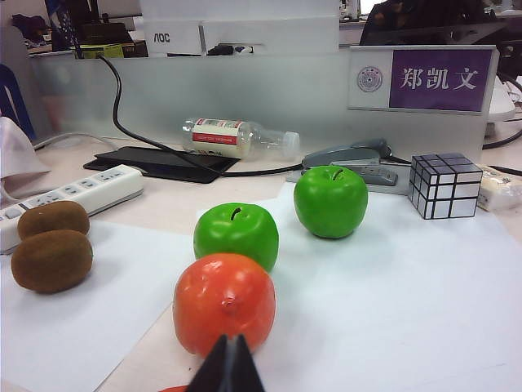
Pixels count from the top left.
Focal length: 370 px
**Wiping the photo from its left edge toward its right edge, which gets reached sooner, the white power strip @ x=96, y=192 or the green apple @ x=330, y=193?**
The white power strip.

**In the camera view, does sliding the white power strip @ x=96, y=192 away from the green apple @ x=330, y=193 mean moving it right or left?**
Left.

